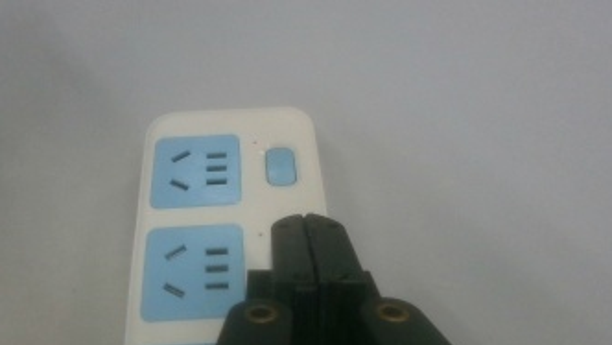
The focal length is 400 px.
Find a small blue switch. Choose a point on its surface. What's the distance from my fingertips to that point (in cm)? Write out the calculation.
Where the fingertips would meet: pixel (300, 244), depth ≈ 11.2 cm
Small blue switch: pixel (279, 166), depth ≈ 15.8 cm
Forward = object depth − fingertip depth = 15.8 − 11.2 = 4.6 cm
Right of the fingertips ≈ -0.5 cm
Down from the fingertips ≈ -2.8 cm
Total distance = √(forward² + right² + down²) = √(4.6² + (-0.5)² + (-2.8)²) = 5.4 cm
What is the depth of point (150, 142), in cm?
16.3
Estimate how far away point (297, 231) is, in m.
0.107
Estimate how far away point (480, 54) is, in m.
0.230
